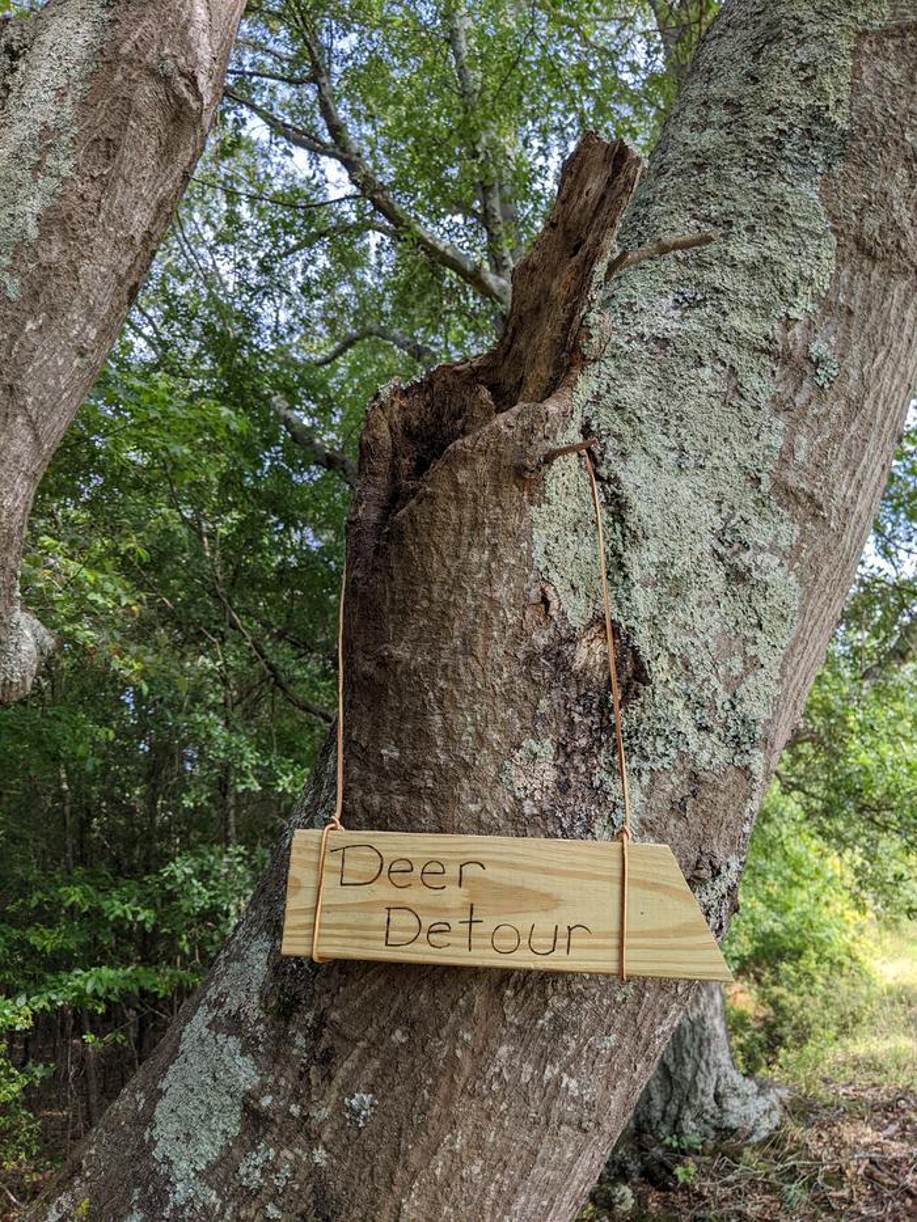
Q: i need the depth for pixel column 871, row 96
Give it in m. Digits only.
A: 1.343
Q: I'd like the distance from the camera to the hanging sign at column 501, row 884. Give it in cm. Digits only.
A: 101.2
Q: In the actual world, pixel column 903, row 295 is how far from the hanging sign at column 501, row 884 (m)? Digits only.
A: 0.787
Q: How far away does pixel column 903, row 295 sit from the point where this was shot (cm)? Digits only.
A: 126.0
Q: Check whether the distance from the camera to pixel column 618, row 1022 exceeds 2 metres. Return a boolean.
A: false
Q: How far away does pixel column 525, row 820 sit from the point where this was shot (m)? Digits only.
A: 1.029
